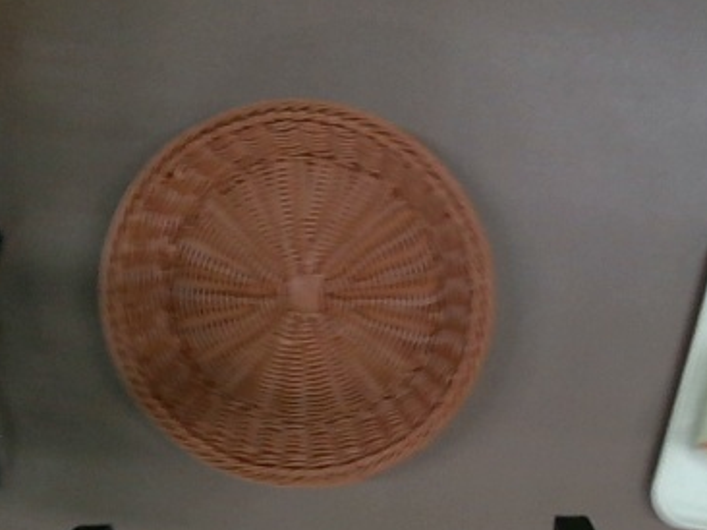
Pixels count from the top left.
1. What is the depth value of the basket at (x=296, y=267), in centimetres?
60.0 centimetres from the camera.
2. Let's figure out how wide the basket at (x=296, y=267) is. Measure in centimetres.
Just about 29.0 centimetres.
